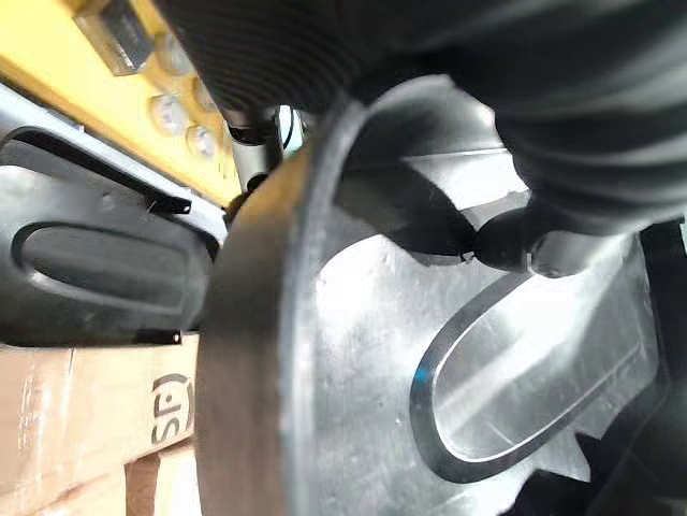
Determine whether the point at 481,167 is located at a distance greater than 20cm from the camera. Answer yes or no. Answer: No.
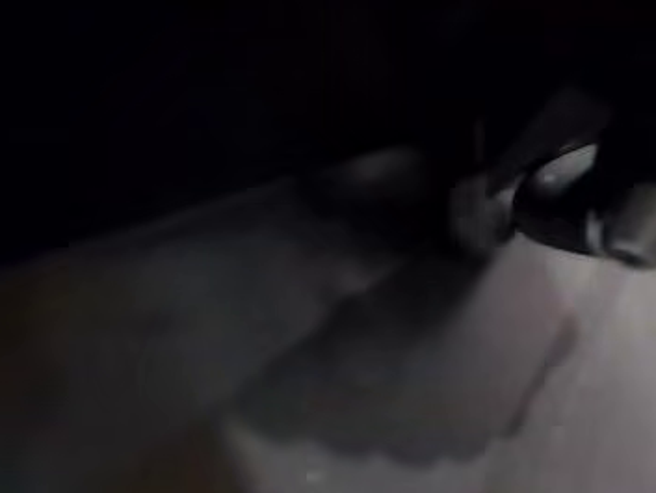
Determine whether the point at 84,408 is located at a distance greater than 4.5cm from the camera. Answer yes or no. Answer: Yes.
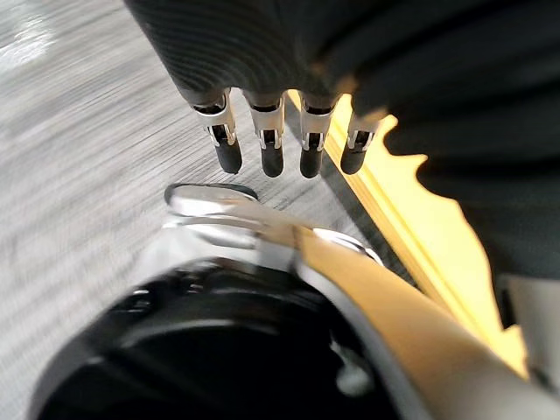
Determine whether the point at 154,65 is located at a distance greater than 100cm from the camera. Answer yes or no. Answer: No.
